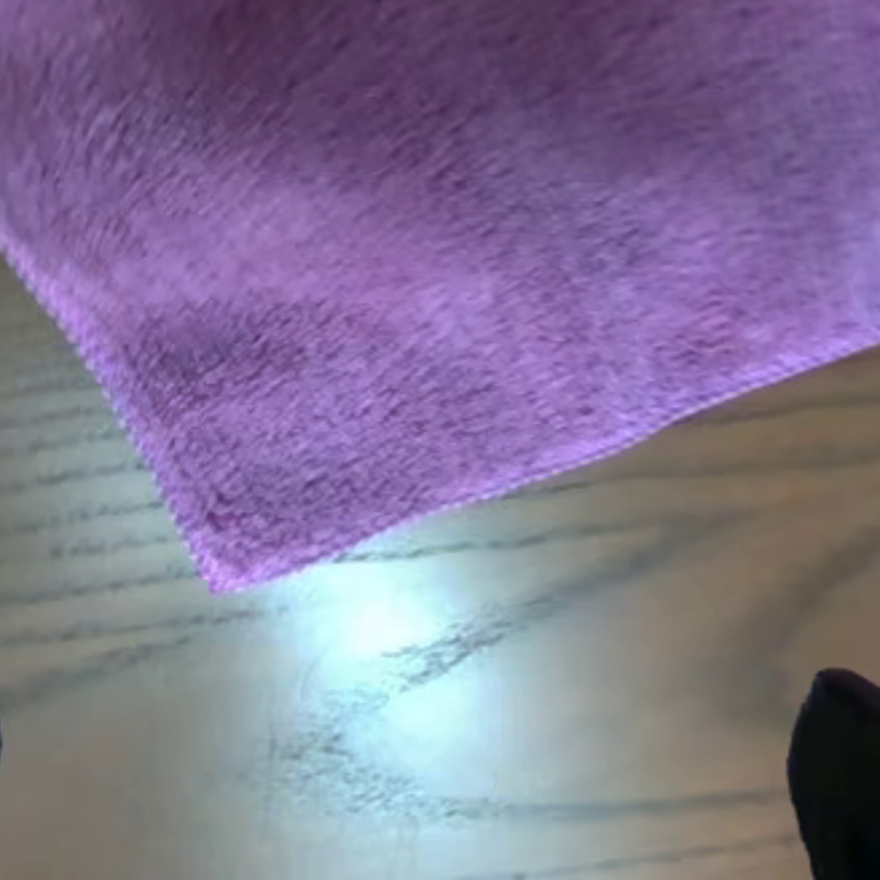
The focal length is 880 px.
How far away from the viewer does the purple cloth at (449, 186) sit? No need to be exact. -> The distance from the camera to the purple cloth at (449, 186) is 15 centimeters.
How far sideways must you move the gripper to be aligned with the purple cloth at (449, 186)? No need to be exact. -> Seen from the wrist camera, the purple cloth at (449, 186) is offset from the fingertips by 1 centimeter to the right.
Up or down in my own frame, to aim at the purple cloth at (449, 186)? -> To face the purple cloth at (449, 186) head-on, the arm should shift in its camera frame up.
